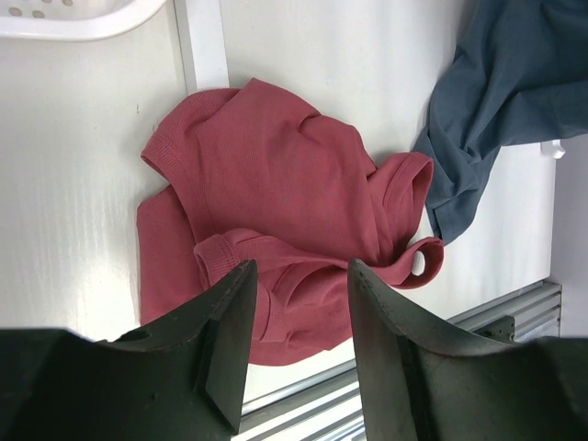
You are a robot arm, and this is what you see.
Estimate how far from the lens the surface at (45,124) is. Give it in cm.
Answer:
24.3 cm
Estimate, in the real 3D scene, the distance from the surface at (419,134) to the surface at (433,107). Give it in cm.
Answer:
3.8 cm
How far is the surface at (570,18) to the surface at (542,48) in cm?
Answer:
3.7 cm
Depth reading at the surface at (419,134) in cm?
Answer:
45.8 cm
Estimate the distance that separates the surface at (569,22) and the surface at (45,124). Give it in cm.
Answer:
53.6 cm
